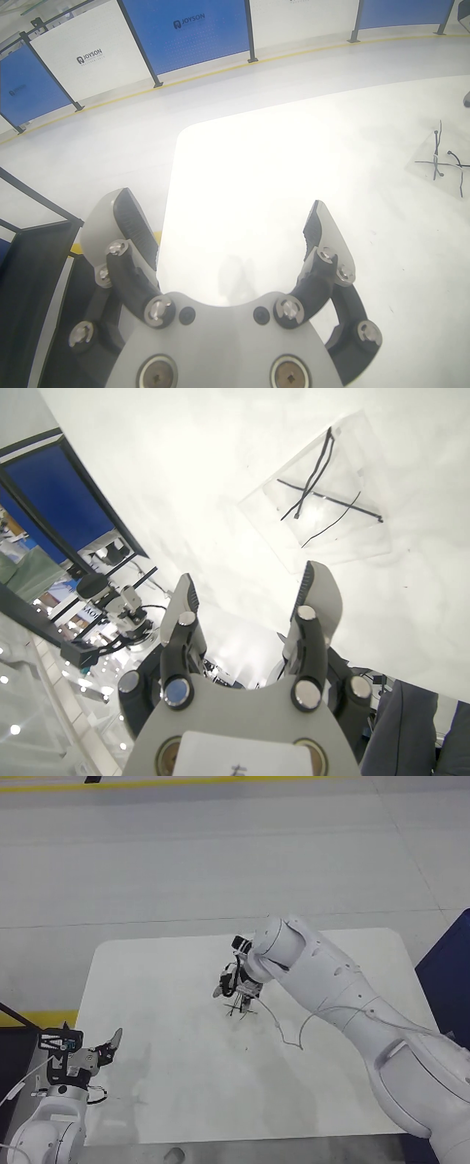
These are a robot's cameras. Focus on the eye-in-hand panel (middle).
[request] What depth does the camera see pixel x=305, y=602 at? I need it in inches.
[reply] Approximately 3.7 in.
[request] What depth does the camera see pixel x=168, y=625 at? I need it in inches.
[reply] Approximately 3.6 in.
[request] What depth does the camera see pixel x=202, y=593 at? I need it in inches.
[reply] Approximately 18.4 in.
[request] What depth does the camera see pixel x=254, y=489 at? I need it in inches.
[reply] Approximately 7.7 in.
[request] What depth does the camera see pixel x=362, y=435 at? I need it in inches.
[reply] Approximately 4.8 in.
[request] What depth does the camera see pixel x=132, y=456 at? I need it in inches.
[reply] Approximately 10.0 in.
